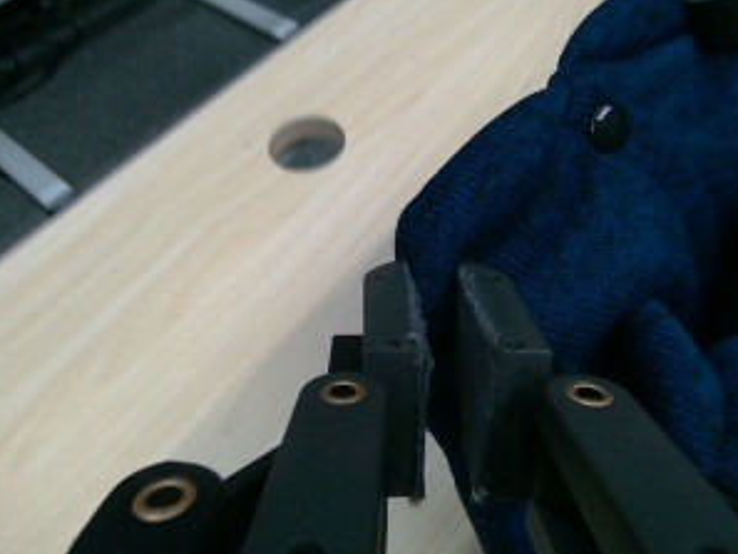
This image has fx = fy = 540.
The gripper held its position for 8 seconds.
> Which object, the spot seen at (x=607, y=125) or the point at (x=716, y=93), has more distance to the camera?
point at (x=716, y=93)
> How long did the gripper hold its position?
The gripper held its position for 8 seconds.
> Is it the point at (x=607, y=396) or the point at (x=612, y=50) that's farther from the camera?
point at (x=612, y=50)
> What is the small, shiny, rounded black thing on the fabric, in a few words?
A button or bead
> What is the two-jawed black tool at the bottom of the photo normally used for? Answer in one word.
Gripping
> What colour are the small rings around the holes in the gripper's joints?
Brass or gold
